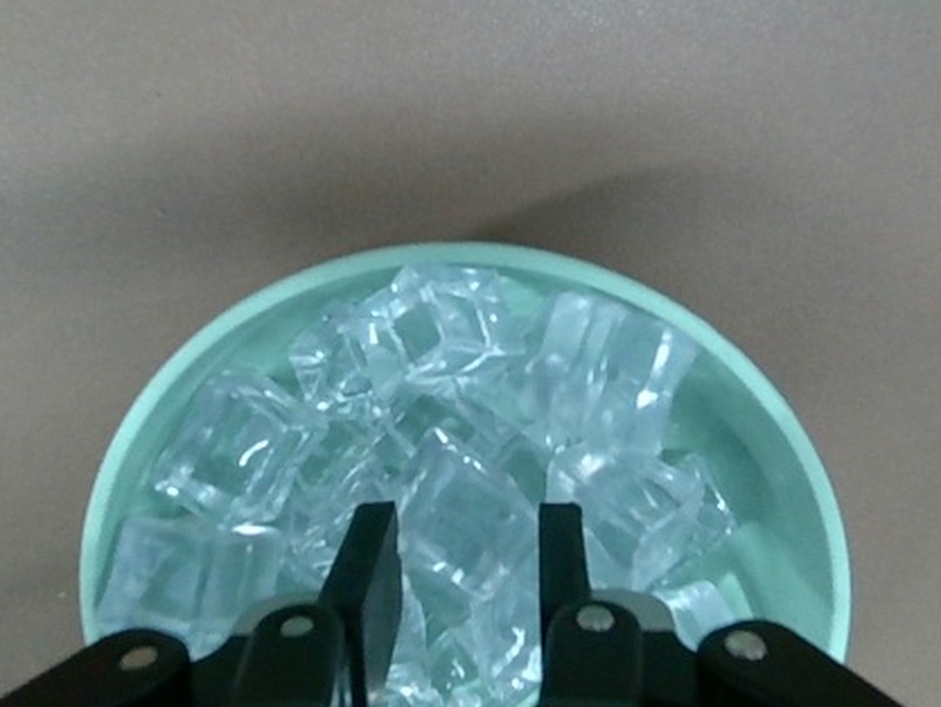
Let's figure out how wide the ice at pixel (231, 466) is. Report lengths in millimetres. Leave out the unit.
24

what's the real distance the green bowl at pixel (781, 570) to the ice at pixel (231, 466)
Report lengths in millimetres. Leave out the unit.
106

